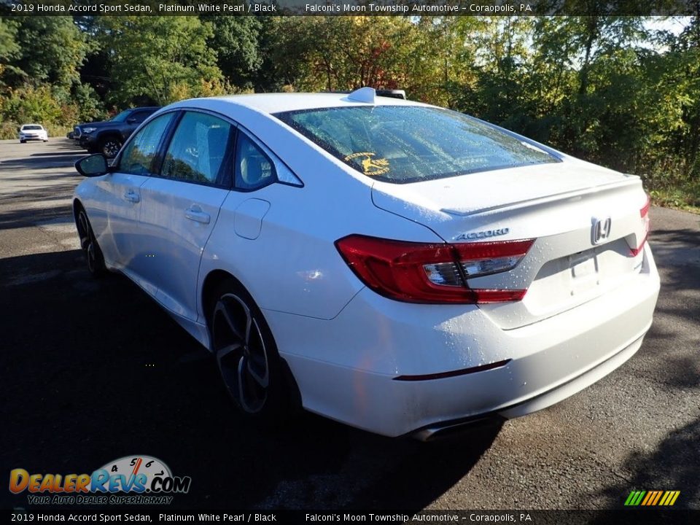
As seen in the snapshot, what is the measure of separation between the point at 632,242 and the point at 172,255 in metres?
2.42

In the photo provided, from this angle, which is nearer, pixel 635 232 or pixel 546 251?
pixel 546 251

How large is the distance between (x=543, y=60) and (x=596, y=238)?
31.0 ft

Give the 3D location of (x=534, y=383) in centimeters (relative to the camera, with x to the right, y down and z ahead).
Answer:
(67, 44, 209)

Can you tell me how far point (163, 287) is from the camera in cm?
366

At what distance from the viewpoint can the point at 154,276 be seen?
3775 millimetres

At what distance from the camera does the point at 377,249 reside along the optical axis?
2.03m

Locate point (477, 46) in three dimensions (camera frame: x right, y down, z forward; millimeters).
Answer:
(2731, -4641, 12320)

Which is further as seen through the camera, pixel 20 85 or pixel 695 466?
pixel 20 85

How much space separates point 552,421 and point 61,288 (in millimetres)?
4238

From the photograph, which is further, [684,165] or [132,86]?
[132,86]

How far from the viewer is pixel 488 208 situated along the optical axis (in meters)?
2.06

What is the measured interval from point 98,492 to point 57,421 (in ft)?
2.23

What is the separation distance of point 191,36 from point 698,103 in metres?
24.1

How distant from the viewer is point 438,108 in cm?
370

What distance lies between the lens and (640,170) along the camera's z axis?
34.7 ft

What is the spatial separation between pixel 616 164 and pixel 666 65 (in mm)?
1816

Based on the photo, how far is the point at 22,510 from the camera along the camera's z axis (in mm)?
2295

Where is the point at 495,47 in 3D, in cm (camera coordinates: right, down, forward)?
(305, -451, 1202)

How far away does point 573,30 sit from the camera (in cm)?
1017

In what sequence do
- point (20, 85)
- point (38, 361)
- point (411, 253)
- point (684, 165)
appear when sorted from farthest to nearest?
1. point (20, 85)
2. point (684, 165)
3. point (38, 361)
4. point (411, 253)

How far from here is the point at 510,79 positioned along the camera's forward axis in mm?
10836

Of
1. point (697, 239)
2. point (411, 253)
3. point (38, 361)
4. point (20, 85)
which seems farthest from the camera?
point (20, 85)
